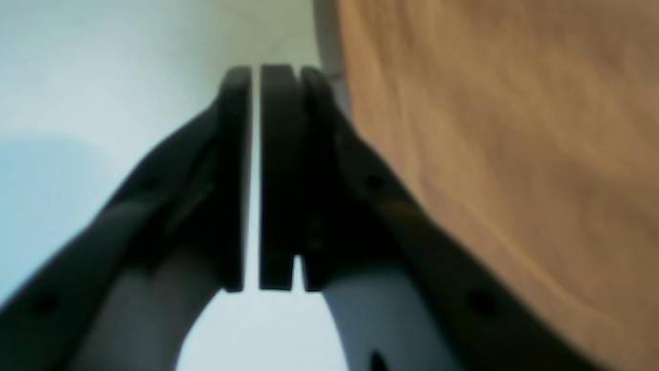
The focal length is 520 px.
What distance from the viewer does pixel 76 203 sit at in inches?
5.44

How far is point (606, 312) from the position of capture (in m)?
0.205

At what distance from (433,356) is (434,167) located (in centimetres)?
11.5

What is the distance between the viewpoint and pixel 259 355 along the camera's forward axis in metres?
0.161

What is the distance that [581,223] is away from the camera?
19.9 cm

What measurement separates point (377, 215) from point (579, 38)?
0.149 meters

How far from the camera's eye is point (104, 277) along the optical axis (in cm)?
6.5

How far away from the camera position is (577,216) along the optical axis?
0.198 metres

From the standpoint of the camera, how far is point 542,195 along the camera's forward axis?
19.2cm

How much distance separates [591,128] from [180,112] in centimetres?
14.6

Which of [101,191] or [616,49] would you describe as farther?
[616,49]

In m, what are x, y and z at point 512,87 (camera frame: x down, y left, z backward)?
(-0.034, -0.062, -0.185)

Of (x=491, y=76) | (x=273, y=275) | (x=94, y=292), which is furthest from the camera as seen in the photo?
(x=491, y=76)

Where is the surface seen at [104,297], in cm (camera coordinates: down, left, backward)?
(1.4, 2.8, -6.3)

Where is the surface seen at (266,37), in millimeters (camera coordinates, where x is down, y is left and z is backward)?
(-44, 19, -152)

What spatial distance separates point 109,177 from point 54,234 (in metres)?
0.021

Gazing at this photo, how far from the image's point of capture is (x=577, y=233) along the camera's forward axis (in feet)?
0.652

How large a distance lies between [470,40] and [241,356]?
0.125 metres

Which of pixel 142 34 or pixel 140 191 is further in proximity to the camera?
pixel 142 34

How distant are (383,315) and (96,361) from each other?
41 mm

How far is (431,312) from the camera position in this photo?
0.067 metres

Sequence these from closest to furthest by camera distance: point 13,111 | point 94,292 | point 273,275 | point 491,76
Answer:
1. point 94,292
2. point 273,275
3. point 13,111
4. point 491,76

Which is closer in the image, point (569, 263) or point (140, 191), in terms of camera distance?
point (140, 191)
